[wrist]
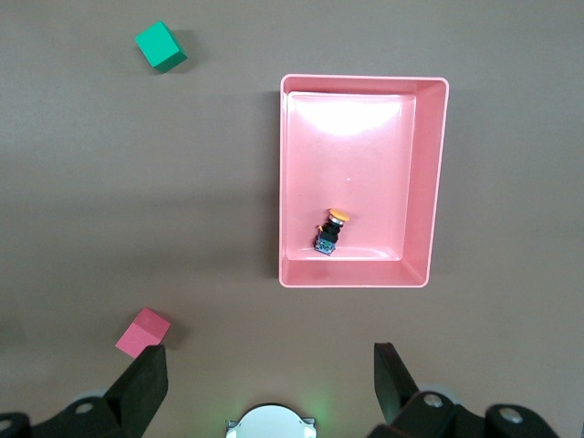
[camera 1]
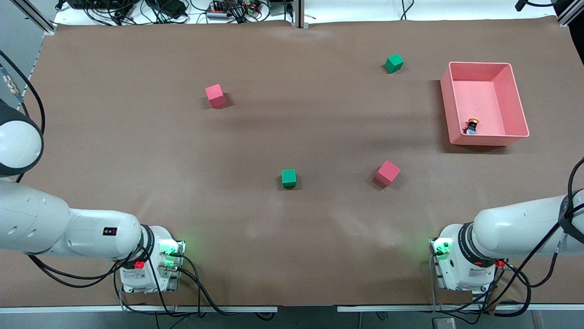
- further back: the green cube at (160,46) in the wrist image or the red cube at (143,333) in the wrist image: The red cube
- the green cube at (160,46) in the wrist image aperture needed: 0.054 metres
